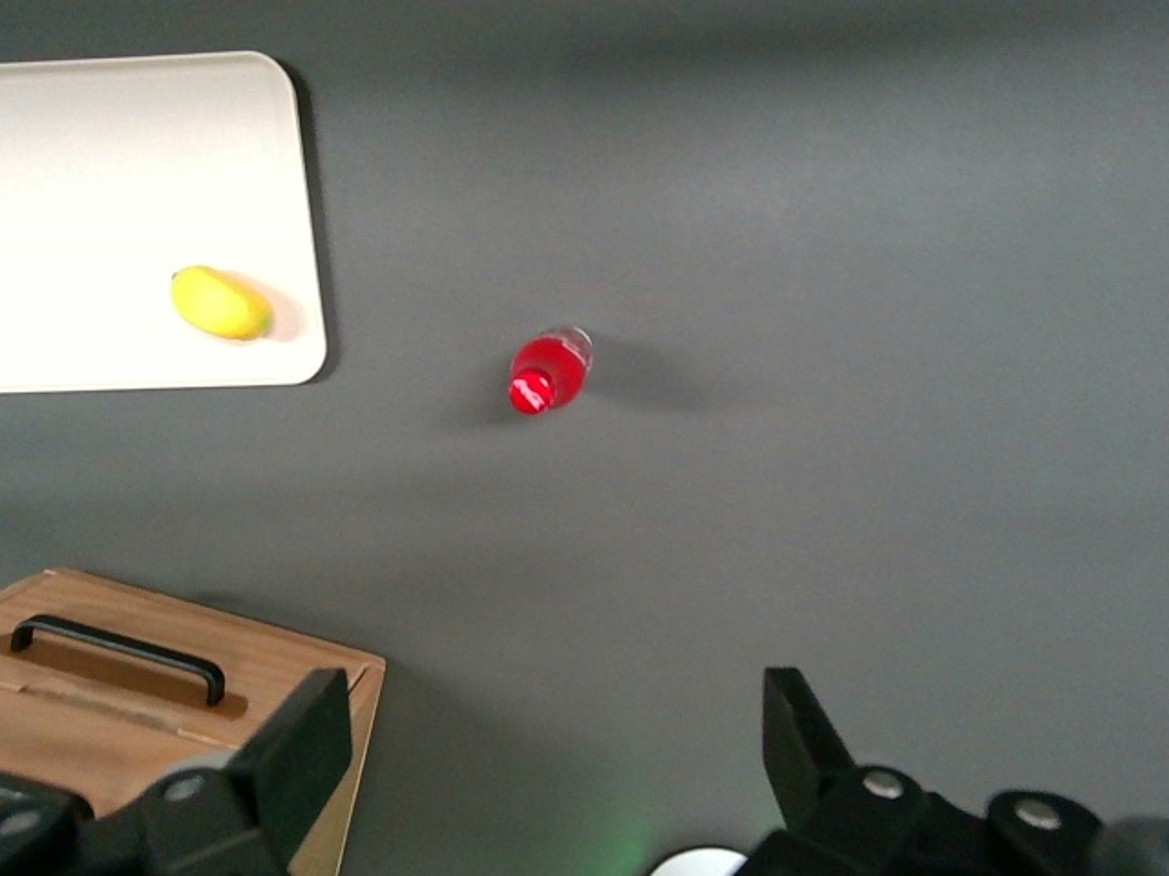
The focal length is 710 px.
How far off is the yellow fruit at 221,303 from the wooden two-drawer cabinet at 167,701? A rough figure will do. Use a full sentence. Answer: The vector from the wooden two-drawer cabinet at 167,701 to the yellow fruit at 221,303 has a length of 0.32 m.
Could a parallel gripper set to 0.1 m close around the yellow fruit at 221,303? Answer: yes
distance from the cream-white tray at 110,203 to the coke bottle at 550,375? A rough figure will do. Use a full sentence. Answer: Taking depth into account, the cream-white tray at 110,203 and the coke bottle at 550,375 are 0.44 m apart.
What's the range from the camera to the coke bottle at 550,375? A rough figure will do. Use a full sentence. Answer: From the viewpoint of this photo, the coke bottle at 550,375 is 0.44 m away.
